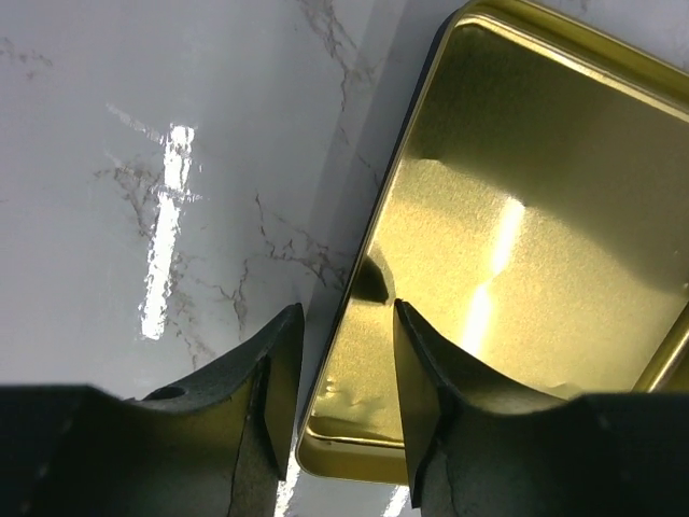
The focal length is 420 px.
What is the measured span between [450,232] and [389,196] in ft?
0.089

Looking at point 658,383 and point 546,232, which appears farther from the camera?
point 658,383

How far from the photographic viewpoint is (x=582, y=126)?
5.73 inches

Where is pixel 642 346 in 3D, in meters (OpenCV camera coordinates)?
(0.135, 0.040, 0.193)

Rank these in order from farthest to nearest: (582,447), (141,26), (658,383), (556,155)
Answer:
(658,383), (556,155), (141,26), (582,447)

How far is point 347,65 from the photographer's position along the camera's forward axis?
0.125 metres

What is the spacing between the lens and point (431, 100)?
0.436 ft

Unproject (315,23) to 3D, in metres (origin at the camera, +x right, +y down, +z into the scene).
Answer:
(-0.010, -0.067, 0.119)

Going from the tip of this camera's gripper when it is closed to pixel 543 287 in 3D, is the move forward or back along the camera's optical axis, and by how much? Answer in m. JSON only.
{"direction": "forward", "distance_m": 0.019}

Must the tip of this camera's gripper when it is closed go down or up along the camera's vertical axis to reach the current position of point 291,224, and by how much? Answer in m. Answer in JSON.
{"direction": "up", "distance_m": 0.030}

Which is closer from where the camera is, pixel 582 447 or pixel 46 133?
pixel 582 447

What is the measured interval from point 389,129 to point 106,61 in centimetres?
8.2

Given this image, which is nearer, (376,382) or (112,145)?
(112,145)

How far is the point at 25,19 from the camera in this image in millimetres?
106

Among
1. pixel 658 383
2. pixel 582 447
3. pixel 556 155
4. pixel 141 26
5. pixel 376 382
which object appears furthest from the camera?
pixel 658 383

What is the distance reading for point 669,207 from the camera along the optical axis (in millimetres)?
166

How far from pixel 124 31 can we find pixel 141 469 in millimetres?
114

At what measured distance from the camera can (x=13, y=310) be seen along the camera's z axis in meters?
0.132

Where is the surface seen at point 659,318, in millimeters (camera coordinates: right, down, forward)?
(140, 26, 189)

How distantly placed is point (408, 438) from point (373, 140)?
0.089m

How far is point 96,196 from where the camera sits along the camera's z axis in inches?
4.89

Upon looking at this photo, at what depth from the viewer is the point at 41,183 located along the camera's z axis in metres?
0.120

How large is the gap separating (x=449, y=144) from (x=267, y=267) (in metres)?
0.073

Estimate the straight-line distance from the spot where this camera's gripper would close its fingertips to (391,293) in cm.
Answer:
1.9

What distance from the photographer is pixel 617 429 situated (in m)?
0.031

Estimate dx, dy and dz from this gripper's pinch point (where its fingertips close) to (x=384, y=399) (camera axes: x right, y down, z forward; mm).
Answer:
(16, 38, 23)

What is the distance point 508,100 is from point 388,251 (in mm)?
64
